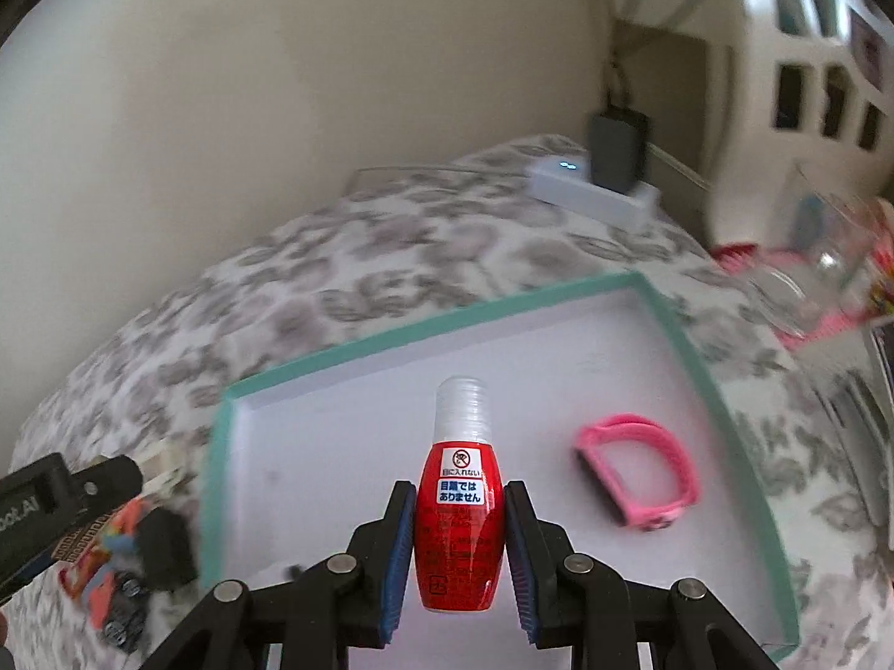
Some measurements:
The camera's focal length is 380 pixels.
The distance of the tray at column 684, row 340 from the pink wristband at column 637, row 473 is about 78 millimeters.
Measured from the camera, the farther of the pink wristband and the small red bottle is the pink wristband.
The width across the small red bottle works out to 25 millimeters.
